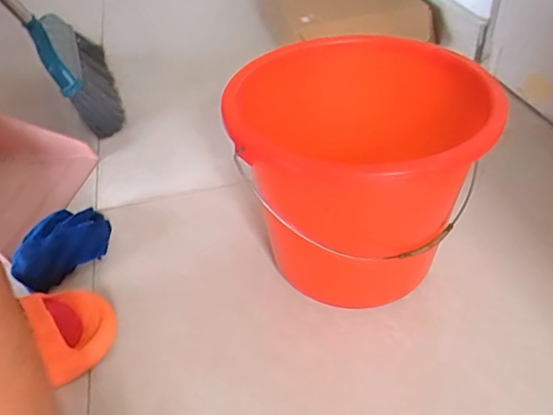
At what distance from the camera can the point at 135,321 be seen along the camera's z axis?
0.556 meters

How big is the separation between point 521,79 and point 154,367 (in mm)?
761

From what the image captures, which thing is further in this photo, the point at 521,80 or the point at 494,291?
the point at 521,80

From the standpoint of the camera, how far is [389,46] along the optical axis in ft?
1.786

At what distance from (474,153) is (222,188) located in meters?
0.395

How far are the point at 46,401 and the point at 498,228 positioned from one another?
1.741ft

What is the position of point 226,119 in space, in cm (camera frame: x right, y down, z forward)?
(-4.5, -7.8, 45.6)

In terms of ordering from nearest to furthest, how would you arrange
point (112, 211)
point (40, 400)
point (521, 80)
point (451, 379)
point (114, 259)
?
point (40, 400) → point (451, 379) → point (114, 259) → point (112, 211) → point (521, 80)

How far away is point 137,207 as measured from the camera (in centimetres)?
70.1

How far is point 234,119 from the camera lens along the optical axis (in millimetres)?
450

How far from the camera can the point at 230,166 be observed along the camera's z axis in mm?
734

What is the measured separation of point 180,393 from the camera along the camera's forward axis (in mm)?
491

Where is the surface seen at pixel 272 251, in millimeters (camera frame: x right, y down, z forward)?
(-4, 52, 608)

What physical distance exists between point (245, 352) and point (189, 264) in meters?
0.145

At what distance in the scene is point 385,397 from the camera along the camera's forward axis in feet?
1.563

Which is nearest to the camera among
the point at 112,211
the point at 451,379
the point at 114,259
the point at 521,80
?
the point at 451,379

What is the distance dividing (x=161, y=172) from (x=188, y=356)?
1.064 ft

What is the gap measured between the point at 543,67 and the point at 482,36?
11.2 centimetres

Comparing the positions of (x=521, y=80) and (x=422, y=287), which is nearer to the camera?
(x=422, y=287)

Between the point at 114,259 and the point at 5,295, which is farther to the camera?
the point at 114,259

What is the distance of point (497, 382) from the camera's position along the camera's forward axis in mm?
484

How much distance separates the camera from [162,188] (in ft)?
2.415

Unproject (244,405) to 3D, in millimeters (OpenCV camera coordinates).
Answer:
(-30, 185, 481)
